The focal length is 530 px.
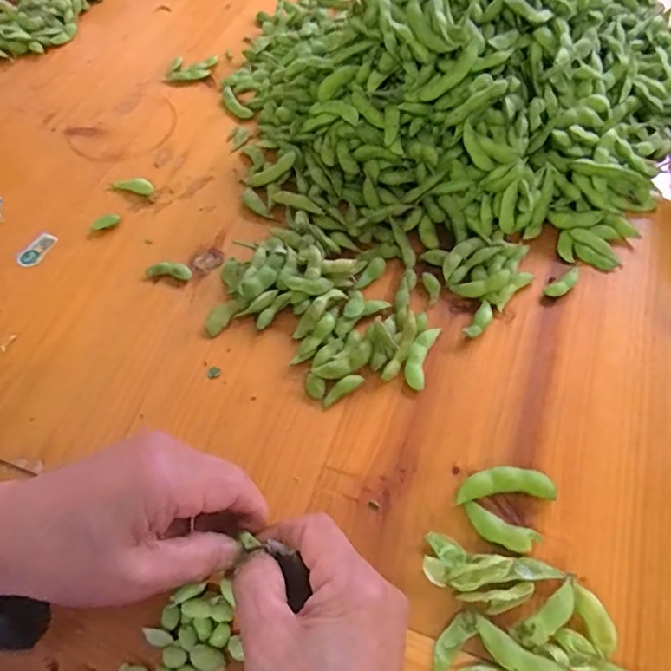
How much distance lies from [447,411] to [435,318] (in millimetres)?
71

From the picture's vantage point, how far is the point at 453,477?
33.0 centimetres

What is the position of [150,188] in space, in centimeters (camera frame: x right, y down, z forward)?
(-15.8, -12.5, 45.2)

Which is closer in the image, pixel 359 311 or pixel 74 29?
pixel 359 311

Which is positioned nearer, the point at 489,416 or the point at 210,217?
the point at 489,416

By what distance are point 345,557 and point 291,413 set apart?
0.124 meters

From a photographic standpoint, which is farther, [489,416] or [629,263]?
[629,263]

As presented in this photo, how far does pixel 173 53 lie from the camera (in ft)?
1.846

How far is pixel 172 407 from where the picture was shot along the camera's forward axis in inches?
13.94

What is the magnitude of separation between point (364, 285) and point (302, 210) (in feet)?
0.283

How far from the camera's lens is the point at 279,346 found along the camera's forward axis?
38.0 cm

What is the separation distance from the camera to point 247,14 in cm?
59.9

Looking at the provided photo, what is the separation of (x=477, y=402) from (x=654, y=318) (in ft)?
0.495

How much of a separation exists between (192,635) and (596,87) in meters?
0.483

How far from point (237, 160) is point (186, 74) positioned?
136mm

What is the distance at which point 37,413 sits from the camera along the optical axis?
1.161 ft

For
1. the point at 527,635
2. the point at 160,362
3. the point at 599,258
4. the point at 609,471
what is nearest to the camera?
the point at 527,635

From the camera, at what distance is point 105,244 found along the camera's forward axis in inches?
16.98

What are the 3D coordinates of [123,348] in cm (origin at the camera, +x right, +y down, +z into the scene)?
(-15.0, 0.9, 37.6)

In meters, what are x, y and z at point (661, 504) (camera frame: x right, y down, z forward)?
(0.195, 0.101, 0.317)

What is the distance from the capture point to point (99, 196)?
45.4 cm

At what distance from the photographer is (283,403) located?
0.356 meters

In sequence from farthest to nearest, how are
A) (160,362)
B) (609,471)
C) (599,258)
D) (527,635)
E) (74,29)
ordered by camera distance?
(74,29)
(599,258)
(160,362)
(609,471)
(527,635)
